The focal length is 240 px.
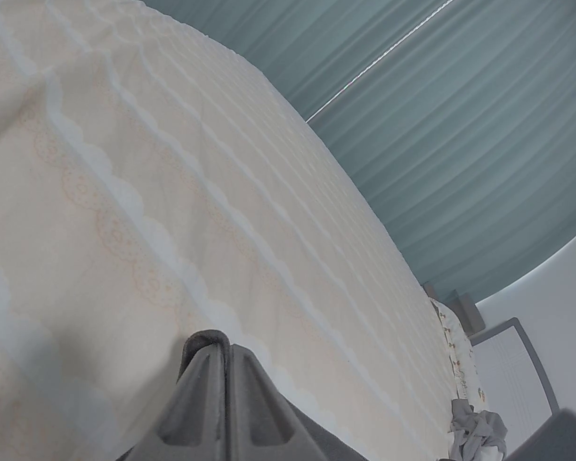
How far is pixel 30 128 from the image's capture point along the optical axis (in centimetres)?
7.2

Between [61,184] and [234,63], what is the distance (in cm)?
73.0

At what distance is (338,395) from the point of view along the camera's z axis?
175mm

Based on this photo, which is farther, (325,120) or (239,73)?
(325,120)

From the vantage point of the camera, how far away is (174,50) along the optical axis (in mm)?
299

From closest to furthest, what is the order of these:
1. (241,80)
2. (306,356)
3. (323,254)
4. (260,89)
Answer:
(306,356) → (323,254) → (241,80) → (260,89)

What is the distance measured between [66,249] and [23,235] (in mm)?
18

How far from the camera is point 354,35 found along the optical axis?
114.2 cm

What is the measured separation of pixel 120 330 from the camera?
0.076 meters

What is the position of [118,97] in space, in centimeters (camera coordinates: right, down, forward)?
(-12.4, -10.4, 14.1)

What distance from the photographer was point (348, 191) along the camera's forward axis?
767 mm

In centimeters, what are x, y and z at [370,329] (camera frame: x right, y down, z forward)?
(10.8, 12.2, 30.0)

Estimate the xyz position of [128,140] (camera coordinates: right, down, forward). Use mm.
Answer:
(-100, -59, 128)

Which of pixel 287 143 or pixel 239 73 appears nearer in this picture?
pixel 287 143

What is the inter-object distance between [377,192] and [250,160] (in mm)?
1355

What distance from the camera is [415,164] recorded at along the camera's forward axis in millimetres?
1376

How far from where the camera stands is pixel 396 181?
1434 mm

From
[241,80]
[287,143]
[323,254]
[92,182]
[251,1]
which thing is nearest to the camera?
[92,182]

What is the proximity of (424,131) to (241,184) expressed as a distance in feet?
4.747

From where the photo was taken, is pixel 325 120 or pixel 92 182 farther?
pixel 325 120

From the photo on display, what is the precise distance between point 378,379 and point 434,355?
20.67 inches

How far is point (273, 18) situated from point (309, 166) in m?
1.311

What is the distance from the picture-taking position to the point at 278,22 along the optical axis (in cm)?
117.7
